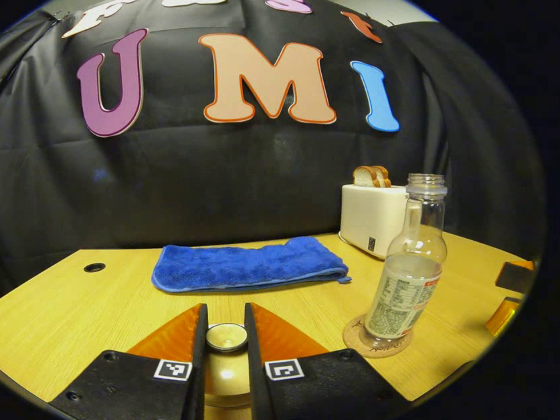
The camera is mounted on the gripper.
I'd like the distance from the camera to the surface at (408, 229). 15.9 cm.
From this vantage point, how far off is the surface at (356, 253)? 44.6 cm.
Which is nearer to the camera, would you say: the surface at (340, 247) or the surface at (376, 130)? The surface at (340, 247).
